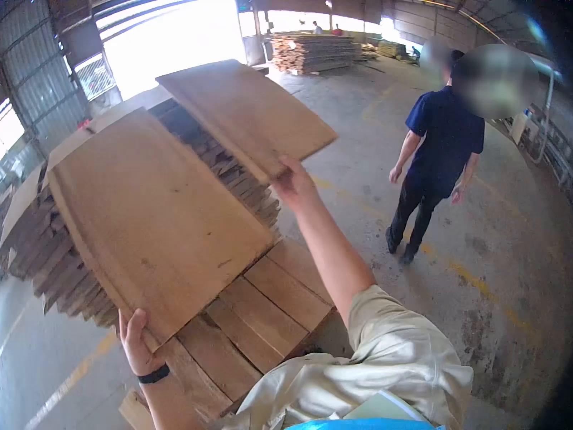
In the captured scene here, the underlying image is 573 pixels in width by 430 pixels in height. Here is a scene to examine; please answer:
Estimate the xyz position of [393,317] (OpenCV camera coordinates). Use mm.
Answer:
(164, 148, 274)

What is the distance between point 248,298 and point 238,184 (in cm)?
60.2

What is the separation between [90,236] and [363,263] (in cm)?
52.7

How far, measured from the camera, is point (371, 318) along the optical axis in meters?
0.302

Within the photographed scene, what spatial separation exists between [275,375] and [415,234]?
5.452ft

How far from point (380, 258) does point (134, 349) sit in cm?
193.5

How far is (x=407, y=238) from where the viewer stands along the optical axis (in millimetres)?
1690

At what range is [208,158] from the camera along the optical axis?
0.686 meters

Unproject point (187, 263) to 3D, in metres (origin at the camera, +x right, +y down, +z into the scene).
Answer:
(-0.159, 0.079, 0.324)

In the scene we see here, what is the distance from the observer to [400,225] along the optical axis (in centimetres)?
167.5

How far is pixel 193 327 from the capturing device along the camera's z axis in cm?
99.5

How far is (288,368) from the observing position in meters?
0.415

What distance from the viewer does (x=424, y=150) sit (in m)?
1.157

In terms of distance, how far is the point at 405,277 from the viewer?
171.8cm

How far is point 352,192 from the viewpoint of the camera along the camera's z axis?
245.7cm

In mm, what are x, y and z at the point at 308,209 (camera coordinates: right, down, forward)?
(45, -10, 456)
